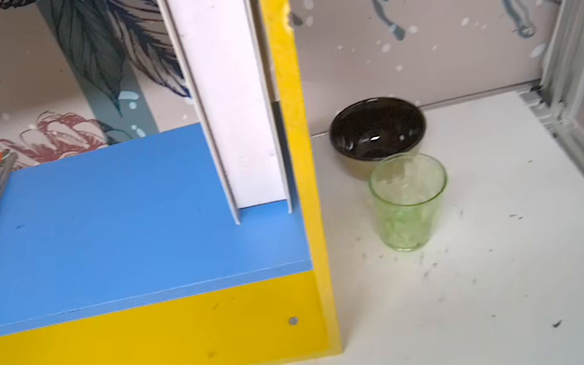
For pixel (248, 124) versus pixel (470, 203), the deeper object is pixel (470, 203).
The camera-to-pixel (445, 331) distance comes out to 16 inches.
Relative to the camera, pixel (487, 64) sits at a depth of 26 inches.
